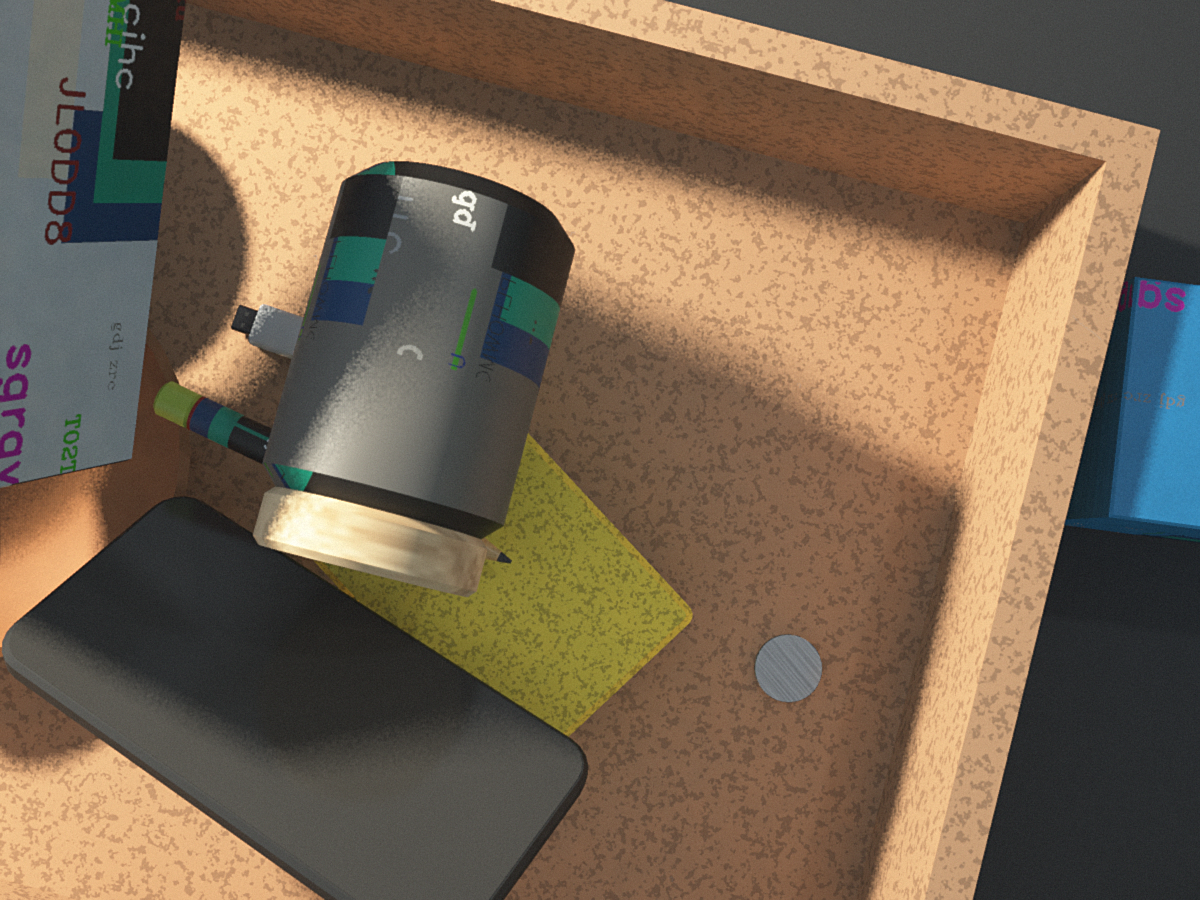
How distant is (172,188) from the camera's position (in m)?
0.45

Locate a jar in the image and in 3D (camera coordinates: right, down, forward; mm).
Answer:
(414, 375), at (-44, -18, 336)

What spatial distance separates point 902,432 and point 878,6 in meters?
0.14

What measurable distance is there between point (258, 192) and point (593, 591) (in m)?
0.17

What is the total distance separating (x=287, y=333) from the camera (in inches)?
17.12

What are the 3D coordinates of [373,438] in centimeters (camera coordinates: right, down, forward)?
(-5.3, -0.3, 33.4)

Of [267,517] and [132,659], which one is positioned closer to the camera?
[267,517]

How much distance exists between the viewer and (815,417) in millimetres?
441

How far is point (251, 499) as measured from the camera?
43.9 cm

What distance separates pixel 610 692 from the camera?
1.333ft

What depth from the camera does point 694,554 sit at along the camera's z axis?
438 mm

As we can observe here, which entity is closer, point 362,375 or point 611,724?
point 362,375

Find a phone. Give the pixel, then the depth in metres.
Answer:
[296,714], 0.371 metres

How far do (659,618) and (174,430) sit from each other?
15.1 cm

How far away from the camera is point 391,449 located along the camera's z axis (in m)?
0.33

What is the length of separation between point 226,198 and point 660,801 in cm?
23.1

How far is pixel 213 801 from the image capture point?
1.153 feet

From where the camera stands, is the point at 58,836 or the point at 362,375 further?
the point at 58,836

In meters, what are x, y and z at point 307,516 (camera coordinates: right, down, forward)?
(-0.069, 0.016, 0.337)
